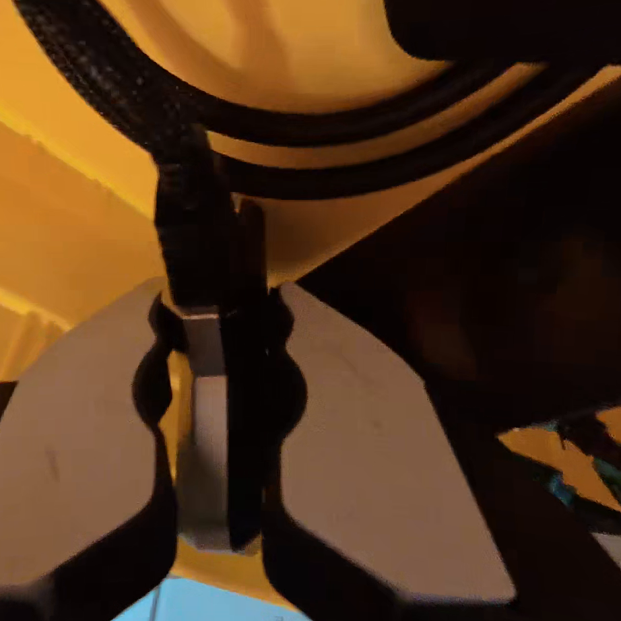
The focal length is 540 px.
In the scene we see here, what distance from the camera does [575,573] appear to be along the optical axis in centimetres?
6.9

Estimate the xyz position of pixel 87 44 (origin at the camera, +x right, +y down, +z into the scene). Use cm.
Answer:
(-3.0, -3.5, 7.0)

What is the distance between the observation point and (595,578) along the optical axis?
0.069 metres

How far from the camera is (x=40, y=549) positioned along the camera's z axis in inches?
2.37

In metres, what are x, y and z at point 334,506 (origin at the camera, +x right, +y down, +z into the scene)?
(0.002, 0.026, 0.072)

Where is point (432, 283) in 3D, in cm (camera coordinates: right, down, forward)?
(2.8, -0.6, 13.8)

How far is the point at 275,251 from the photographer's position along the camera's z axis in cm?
18.1

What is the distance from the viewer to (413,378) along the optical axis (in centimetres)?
9.8

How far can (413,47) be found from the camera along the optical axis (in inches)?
4.49

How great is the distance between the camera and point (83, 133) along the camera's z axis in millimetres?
150

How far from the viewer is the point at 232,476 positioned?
0.354 ft

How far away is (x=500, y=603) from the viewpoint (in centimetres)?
6.4
